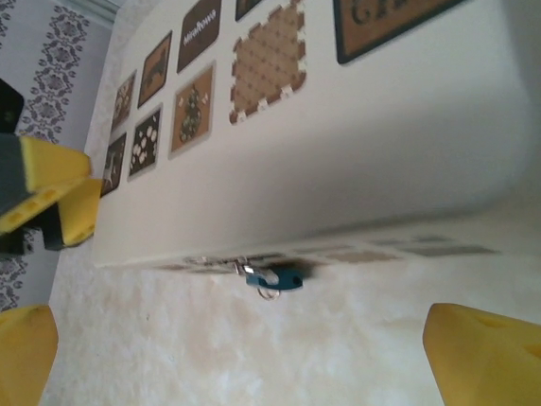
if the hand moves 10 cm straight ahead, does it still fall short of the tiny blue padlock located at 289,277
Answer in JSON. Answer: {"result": false}
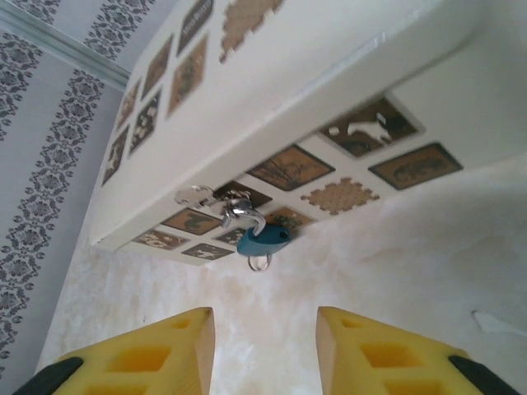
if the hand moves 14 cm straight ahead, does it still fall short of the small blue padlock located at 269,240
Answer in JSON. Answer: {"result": false}
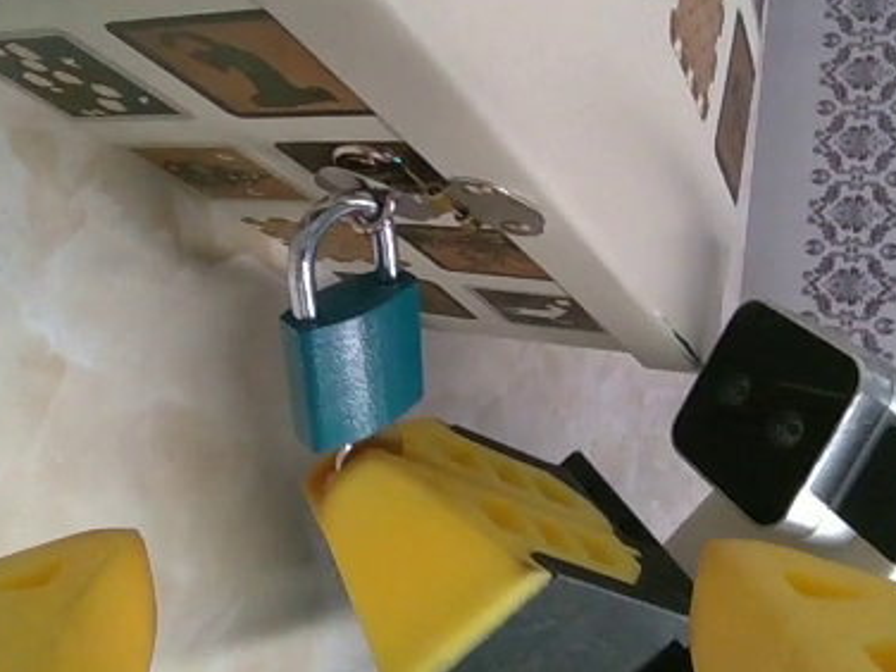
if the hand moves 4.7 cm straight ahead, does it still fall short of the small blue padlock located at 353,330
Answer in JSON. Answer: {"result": true}
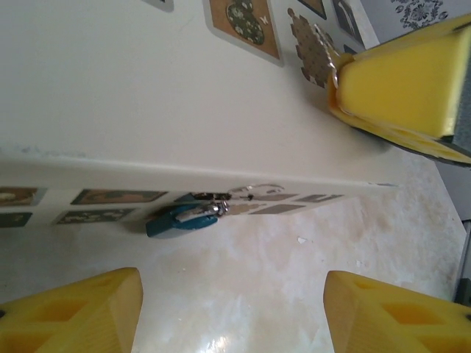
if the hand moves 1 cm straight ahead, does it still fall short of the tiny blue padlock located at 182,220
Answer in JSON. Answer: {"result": true}
